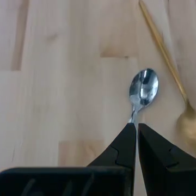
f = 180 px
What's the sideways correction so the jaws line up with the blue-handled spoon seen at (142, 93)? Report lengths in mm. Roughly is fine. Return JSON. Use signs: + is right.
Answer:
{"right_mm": 12}
